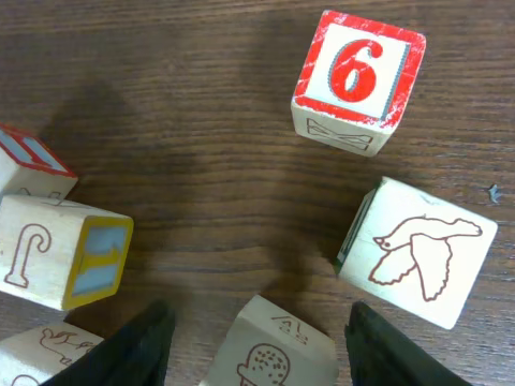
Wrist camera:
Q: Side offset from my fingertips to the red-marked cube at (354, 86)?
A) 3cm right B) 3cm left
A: A
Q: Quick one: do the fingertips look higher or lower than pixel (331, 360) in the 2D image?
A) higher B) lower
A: A
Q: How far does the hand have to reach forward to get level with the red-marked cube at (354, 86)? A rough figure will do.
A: 3cm
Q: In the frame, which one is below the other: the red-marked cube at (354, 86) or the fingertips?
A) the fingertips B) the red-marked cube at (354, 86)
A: A
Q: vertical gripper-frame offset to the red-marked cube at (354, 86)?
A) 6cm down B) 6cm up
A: B
